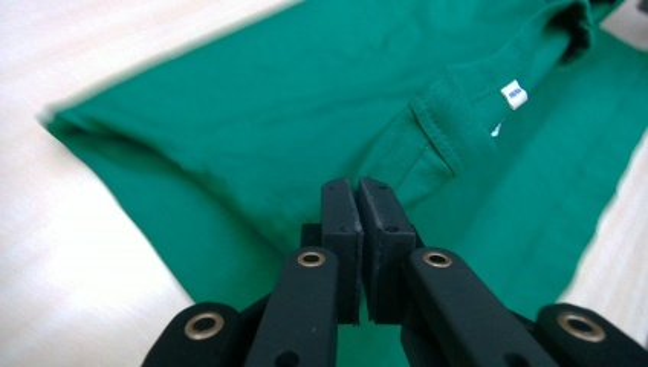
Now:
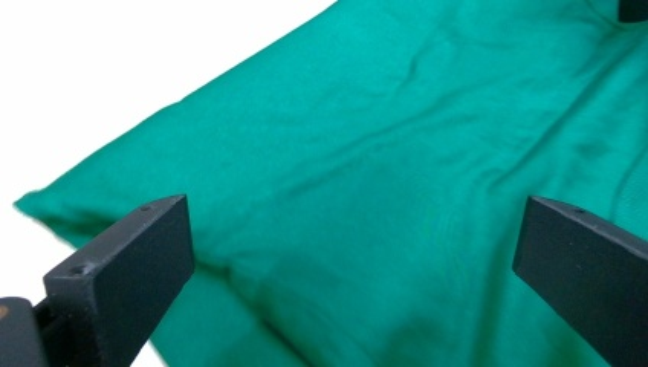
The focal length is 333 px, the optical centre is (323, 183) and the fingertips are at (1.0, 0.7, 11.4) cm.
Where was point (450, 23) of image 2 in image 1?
[420, 13]
